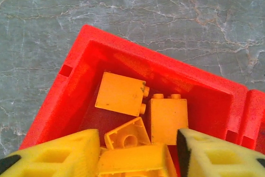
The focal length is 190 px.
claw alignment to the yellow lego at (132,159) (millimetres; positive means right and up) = [-2, -13]
